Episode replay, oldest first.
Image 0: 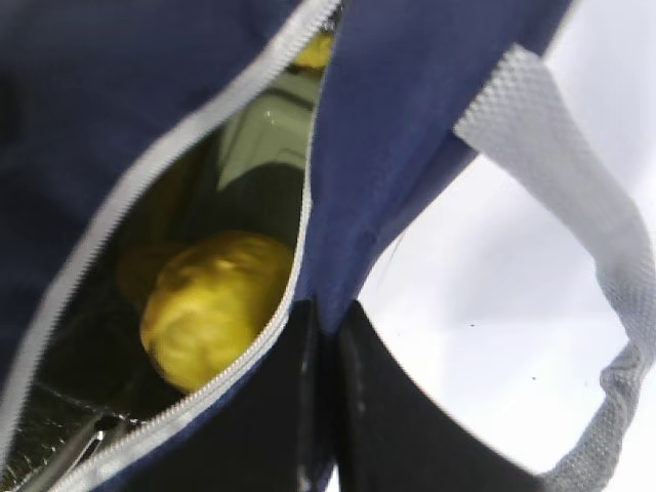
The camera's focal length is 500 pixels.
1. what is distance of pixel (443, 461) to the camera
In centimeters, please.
6.1 centimeters
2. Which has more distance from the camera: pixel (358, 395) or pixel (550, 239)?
pixel (550, 239)
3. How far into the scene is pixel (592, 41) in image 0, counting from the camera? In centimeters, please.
32.4 centimeters
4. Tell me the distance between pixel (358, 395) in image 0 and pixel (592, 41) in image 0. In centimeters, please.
32.9 centimeters
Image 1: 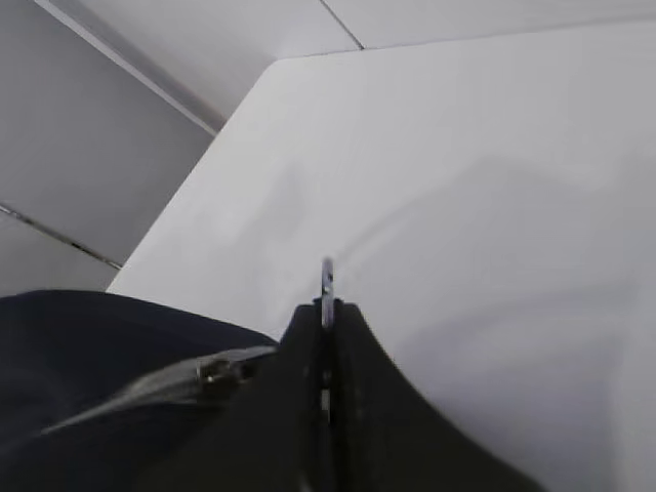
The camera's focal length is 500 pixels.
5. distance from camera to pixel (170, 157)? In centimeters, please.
111.1 centimeters
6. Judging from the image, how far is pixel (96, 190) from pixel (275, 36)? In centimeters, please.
59.0 centimeters
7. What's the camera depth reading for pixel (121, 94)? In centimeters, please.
102.8 centimeters
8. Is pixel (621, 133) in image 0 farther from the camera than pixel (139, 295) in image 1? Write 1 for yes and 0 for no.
0
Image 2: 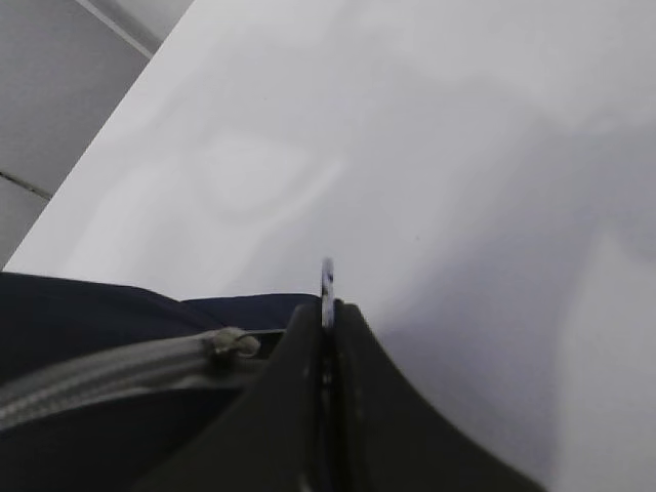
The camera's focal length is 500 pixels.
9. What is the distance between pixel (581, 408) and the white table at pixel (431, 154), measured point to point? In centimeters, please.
16.8 centimeters
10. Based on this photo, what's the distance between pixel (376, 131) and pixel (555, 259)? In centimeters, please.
15.8 centimeters
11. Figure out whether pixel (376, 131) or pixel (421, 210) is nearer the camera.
pixel (421, 210)
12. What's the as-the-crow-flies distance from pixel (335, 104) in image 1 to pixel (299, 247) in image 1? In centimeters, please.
17.1 centimeters
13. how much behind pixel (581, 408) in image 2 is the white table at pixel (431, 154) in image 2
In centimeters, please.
10.7 centimeters
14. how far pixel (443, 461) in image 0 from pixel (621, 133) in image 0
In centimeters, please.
32.5 centimeters
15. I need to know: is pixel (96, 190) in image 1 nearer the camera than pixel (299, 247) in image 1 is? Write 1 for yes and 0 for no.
0
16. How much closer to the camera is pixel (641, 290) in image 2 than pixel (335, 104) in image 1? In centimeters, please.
29.3 centimeters
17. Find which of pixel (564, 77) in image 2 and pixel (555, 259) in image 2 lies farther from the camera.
pixel (564, 77) in image 2
